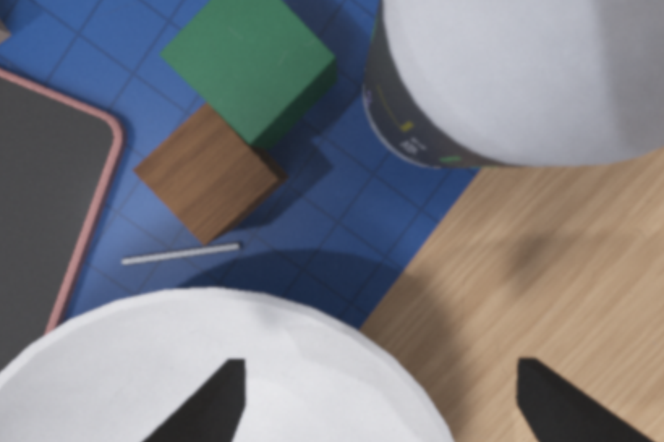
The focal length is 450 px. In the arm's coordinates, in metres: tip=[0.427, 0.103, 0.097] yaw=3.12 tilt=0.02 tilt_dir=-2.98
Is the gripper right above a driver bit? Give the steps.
Driver bit: at (180, 253)
Spot straight below the gripper: (379, 366)
Error right in the image: about -0.083 m
Error up in the image: about 0.035 m
Image right, in the arm's axes = (cos(yaw), sin(yaw)) = (cos(3.12), sin(3.12)) = (-1.000, 0.022)
Image up, in the arm's axes = (-sin(yaw), cos(yaw)) = (-0.022, -1.000)
Move = error right * image right + error up * image up = -0.083 * (-1.000, 0.022) + 0.035 * (-0.022, -1.000) = (0.082, -0.037) m
Goal = tip + move = (0.427, 0.103) + (0.082, -0.037) = (0.509, 0.066) m
Distance to move = sqrt(0.082^2 + (-0.037)^2) = 0.090 m
Lined up (within 0.02 m)? 0.090 >= 0.02, so no
